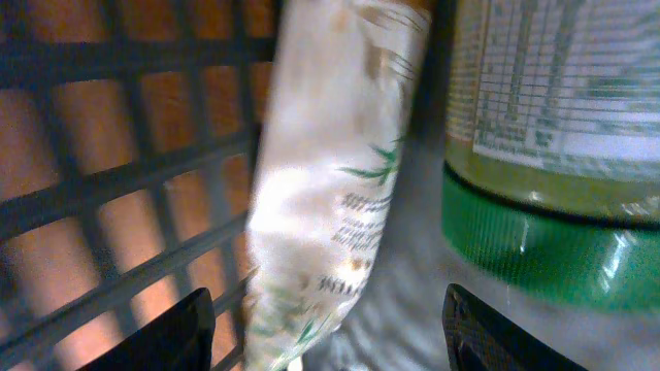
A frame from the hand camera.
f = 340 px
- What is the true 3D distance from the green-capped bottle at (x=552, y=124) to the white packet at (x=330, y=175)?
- Just about 76 mm.
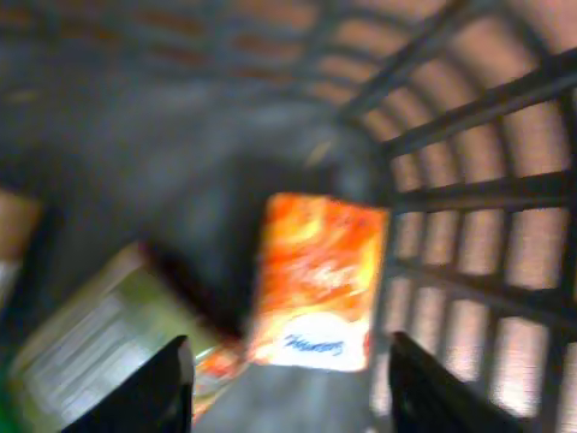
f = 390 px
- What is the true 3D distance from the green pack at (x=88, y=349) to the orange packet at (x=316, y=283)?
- Just about 91 mm.
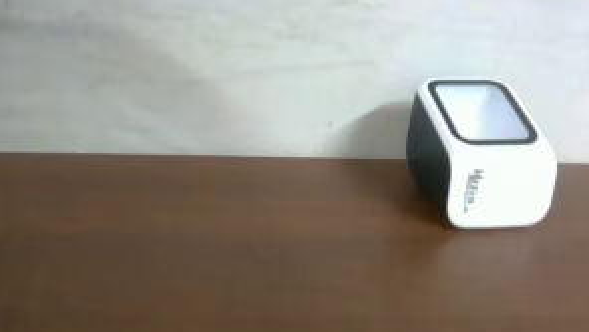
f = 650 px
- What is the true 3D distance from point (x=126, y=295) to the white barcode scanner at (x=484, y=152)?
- Just about 296 mm.
